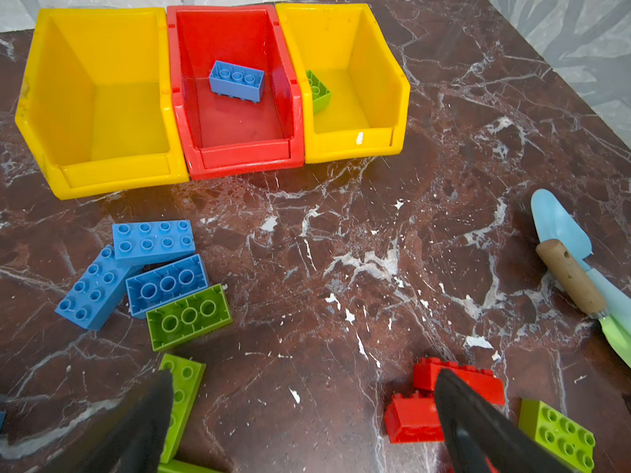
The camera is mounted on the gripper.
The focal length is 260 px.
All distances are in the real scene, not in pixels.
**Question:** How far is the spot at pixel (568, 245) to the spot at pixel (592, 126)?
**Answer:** roughly 0.240 metres

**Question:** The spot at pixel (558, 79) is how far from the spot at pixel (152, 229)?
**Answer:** roughly 0.659 metres

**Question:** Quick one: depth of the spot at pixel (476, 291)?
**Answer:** roughly 0.299 metres

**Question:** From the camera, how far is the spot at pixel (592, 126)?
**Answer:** roughly 0.438 metres

